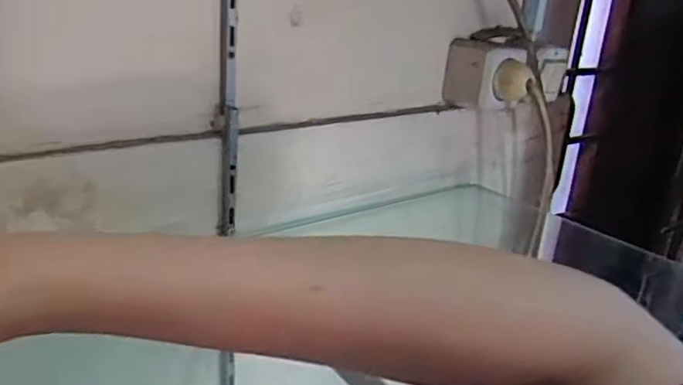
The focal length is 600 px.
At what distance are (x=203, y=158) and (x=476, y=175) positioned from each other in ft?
1.048

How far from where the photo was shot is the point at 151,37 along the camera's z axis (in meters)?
0.395

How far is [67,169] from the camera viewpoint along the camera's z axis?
0.367 m

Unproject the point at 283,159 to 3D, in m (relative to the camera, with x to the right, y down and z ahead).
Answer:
(-0.045, -0.026, 0.467)

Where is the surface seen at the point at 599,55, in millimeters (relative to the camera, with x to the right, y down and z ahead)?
(377, -201, 879)

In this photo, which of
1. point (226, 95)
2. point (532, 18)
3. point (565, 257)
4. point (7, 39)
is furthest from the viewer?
point (565, 257)

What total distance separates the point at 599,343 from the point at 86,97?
12.92 inches

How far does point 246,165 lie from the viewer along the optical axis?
0.456 m

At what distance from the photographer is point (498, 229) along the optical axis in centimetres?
69.2

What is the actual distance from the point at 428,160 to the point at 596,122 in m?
0.439

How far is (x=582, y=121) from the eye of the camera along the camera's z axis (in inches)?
36.82

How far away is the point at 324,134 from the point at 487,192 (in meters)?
0.233

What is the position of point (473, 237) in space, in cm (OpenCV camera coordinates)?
(14.7, 5.0, 66.8)

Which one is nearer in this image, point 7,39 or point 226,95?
point 7,39

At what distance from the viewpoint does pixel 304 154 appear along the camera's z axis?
0.477m

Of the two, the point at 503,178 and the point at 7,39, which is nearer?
the point at 7,39

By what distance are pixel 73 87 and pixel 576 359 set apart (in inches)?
12.99

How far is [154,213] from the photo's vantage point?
0.393 metres

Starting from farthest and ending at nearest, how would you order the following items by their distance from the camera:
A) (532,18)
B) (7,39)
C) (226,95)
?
(532,18) > (226,95) > (7,39)

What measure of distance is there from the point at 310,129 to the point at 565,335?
29.0cm

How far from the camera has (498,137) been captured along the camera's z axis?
0.635m

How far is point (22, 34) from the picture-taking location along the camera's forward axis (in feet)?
1.208

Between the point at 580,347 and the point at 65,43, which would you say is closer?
the point at 580,347
